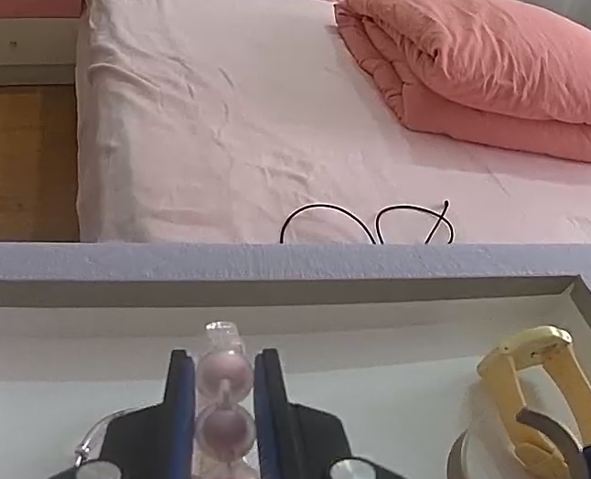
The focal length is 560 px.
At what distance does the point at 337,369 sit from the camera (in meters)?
0.25

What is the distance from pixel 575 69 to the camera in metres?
1.11

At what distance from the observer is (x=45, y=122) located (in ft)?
5.01

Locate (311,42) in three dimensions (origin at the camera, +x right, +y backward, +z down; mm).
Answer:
(47, -1321, -481)

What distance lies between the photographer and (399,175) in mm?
984

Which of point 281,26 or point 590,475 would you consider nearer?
point 590,475

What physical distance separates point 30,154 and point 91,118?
1.657 feet

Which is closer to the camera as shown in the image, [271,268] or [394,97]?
[271,268]

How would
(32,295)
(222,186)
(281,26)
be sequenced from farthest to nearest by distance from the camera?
1. (281,26)
2. (222,186)
3. (32,295)

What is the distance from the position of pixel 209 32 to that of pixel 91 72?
0.29 metres

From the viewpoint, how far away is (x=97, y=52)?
1113mm

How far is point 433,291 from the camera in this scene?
270 mm

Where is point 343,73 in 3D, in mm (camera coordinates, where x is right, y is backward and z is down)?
(114, -1237, -375)

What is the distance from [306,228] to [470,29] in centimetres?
60.0

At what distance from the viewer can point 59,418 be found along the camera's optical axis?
0.629 ft

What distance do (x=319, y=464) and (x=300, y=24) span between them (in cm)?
144.5

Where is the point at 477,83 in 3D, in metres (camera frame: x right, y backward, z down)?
(0.359, -1.027, -0.299)

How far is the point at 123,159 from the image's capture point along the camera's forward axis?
32.71 inches

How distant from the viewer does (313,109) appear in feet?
3.54

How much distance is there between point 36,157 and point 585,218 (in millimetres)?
1369

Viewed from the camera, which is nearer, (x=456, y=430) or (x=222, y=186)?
(x=456, y=430)

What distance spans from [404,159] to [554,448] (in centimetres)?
85.3

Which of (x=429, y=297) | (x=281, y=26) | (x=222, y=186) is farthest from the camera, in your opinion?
(x=281, y=26)
